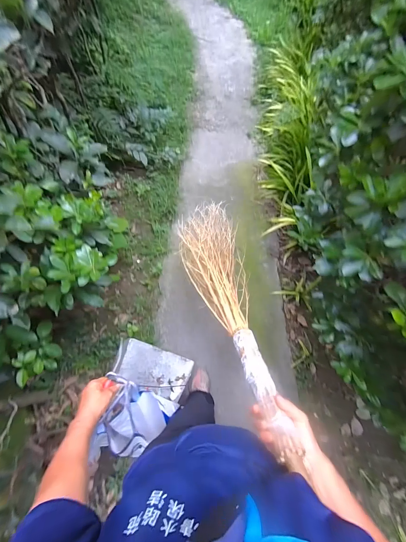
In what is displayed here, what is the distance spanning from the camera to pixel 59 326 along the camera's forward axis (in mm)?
1454

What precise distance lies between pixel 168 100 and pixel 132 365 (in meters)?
2.288

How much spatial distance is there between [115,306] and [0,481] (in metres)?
0.846

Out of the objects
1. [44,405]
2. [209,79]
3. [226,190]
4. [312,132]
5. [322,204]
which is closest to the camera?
[322,204]

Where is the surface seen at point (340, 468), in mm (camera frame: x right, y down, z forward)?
(668, 960, 1179)

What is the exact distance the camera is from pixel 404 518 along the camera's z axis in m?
1.117

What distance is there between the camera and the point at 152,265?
1593mm

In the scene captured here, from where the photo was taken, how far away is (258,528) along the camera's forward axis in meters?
0.202

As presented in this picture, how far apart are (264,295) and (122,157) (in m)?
1.531

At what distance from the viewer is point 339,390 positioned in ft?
4.193

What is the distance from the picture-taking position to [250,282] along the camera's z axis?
1.495 m

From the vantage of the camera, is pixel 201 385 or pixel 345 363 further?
pixel 201 385

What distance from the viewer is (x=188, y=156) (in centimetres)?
195.1

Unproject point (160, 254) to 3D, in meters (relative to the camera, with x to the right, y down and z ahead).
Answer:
(-0.281, -0.110, 1.591)

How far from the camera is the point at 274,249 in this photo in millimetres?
1572

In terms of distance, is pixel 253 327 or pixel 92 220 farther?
pixel 253 327

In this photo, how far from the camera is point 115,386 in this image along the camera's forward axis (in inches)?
24.87

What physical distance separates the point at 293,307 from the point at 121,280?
3.501 ft

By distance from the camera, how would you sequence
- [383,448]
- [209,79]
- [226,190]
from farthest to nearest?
[209,79], [226,190], [383,448]

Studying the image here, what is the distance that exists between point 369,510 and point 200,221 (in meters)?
1.534

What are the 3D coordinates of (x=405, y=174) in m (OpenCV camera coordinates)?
(0.393, -0.188, 0.470)

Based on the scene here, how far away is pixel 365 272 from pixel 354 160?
0.266m
